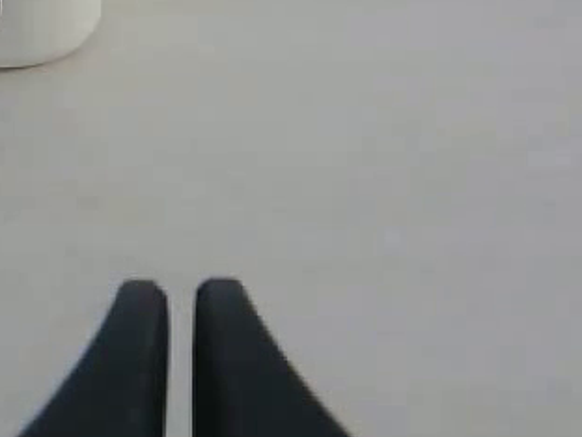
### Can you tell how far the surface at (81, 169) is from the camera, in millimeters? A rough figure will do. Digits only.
411

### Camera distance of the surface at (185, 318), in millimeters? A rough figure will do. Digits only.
107

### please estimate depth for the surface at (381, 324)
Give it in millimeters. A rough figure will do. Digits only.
360

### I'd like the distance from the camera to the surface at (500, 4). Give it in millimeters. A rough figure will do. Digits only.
555

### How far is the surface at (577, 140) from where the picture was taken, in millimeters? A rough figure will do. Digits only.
456

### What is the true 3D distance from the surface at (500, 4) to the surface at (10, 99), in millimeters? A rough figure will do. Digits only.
295

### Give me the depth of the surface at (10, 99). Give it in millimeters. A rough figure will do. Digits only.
446

